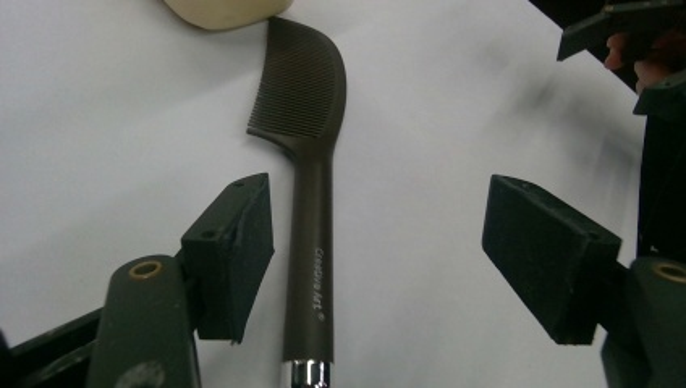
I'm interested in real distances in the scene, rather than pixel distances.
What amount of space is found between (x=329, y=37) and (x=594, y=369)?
0.264 metres

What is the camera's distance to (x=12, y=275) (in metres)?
0.117

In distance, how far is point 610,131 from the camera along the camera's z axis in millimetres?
367

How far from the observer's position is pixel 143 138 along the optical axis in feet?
0.516

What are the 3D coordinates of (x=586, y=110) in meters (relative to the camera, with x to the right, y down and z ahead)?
(0.256, -0.088, 0.367)

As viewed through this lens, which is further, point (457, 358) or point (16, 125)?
point (457, 358)

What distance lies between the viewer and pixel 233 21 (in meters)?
0.196

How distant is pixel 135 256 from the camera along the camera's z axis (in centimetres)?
13.4

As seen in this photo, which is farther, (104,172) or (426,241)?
(426,241)

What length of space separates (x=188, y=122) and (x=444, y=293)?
156 mm

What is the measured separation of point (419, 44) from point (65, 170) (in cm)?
26.3

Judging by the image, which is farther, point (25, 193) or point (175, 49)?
point (175, 49)

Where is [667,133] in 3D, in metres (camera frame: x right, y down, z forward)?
(0.359, -0.068, 0.386)

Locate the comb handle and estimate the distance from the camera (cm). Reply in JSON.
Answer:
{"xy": [313, 243], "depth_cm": 14.6}

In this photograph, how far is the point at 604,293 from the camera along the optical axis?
0.236ft

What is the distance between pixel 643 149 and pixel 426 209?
12.93 inches

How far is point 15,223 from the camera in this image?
12.3 cm

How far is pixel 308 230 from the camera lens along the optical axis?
0.490ft
